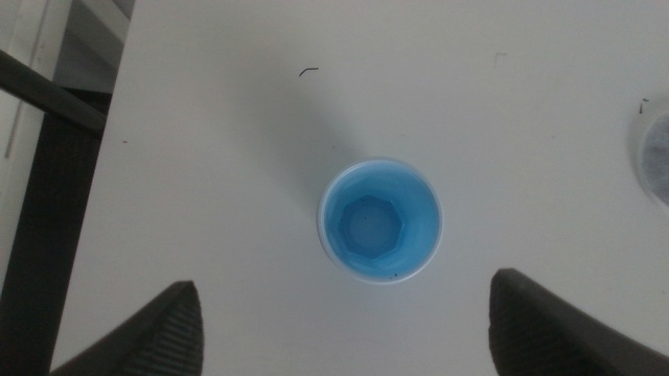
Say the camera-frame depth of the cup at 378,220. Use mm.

That's 348 mm.

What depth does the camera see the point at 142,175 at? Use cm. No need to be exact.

36 cm or so.

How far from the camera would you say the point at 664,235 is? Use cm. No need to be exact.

About 35 cm.

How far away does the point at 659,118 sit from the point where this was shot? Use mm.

That's 363 mm.

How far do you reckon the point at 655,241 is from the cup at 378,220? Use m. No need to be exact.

About 0.20 m apart.

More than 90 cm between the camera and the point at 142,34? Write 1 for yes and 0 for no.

0

